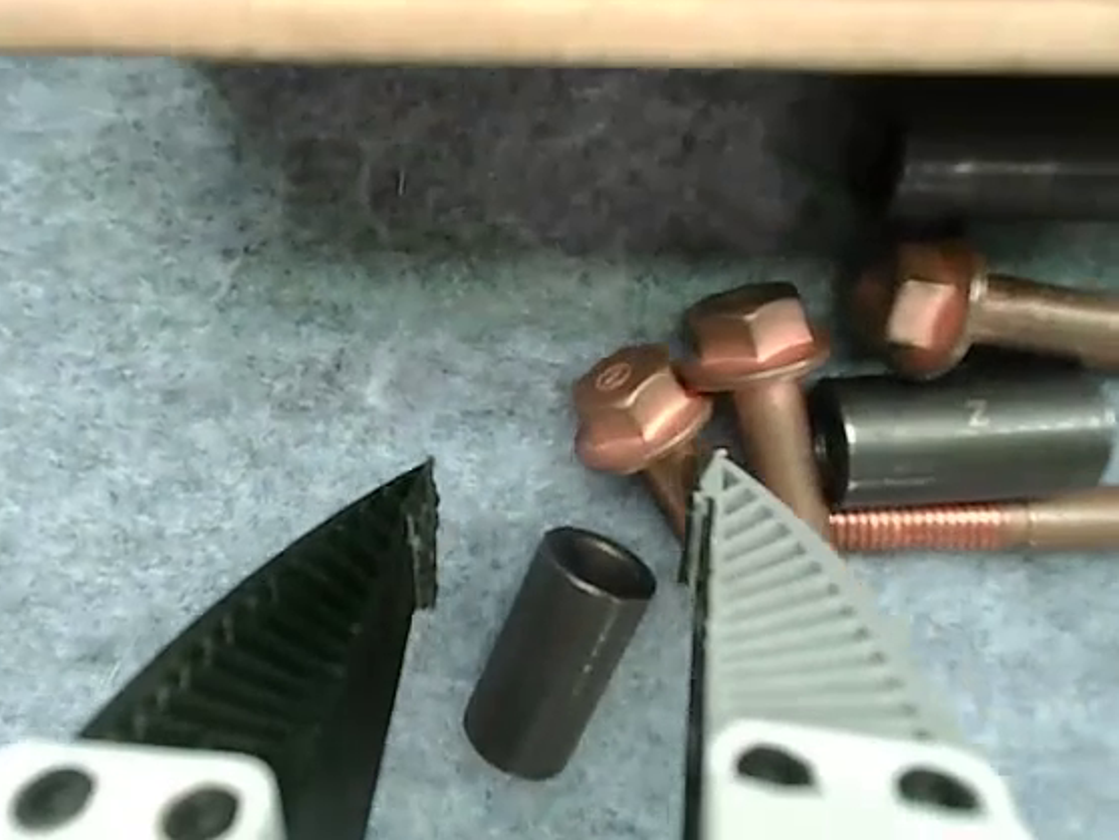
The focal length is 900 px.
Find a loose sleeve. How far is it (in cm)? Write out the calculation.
Position in the image: (561, 648)
Edge pixels: (498, 766), (610, 542)
Size in pixels = √((610 − 498)² + (766 − 542)²) = 250 px
True size ≈ 3.7 cm
Depth = focal length × true size ÷ size in pixels = 900 × 3.7 ÷ 250 = 13.3 cm
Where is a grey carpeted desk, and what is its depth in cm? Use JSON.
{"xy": [135, 318], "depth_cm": 13.0}
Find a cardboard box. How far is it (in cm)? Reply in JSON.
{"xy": [436, 21], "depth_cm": 6.7}
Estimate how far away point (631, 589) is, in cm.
12.8
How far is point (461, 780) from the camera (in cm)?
15.4
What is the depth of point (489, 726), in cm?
13.5
